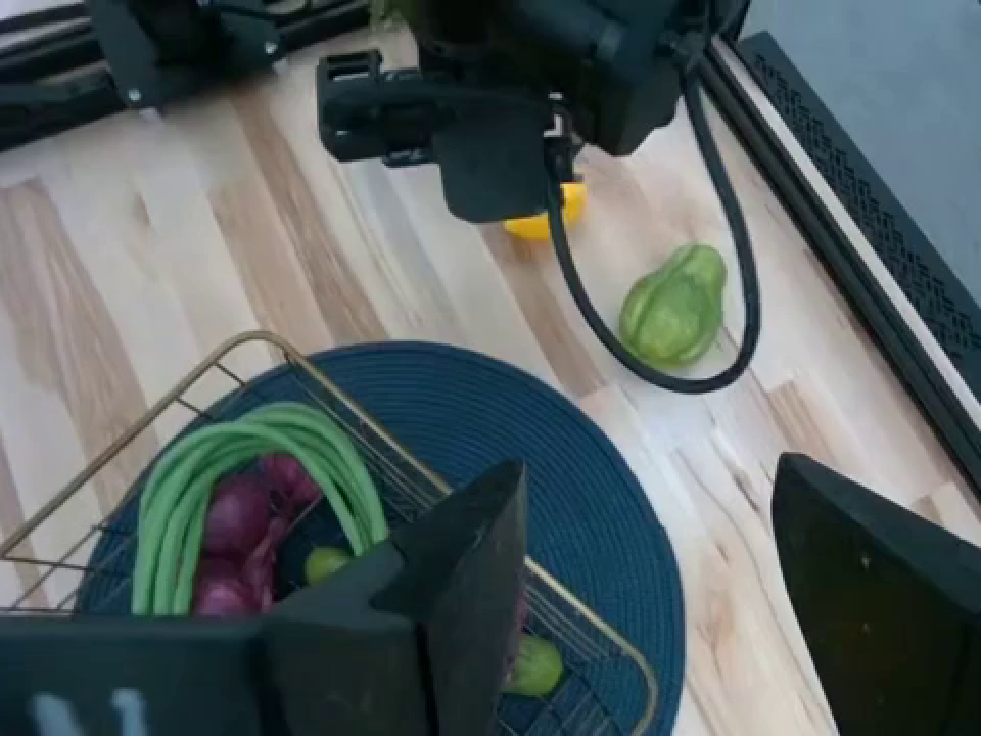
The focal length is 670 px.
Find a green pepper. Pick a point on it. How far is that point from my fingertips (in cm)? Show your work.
Where the fingertips would meet: at (653, 485), depth ≈ 10.9 cm
Green pepper: at (673, 307), depth ≈ 44.5 cm
Forward = object depth - fingertip depth = 44.5 - 10.9 = 33.6 cm
Right of the fingertips ≈ 4.6 cm
Down from the fingertips ≈ -6.1 cm
Distance = √(forward² + right² + down²) = √(33.6² + 4.6² + (-6.1)²) = 34.5 cm
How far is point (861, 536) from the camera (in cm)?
7.9
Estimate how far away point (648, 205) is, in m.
0.532
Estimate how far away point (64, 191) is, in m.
0.507
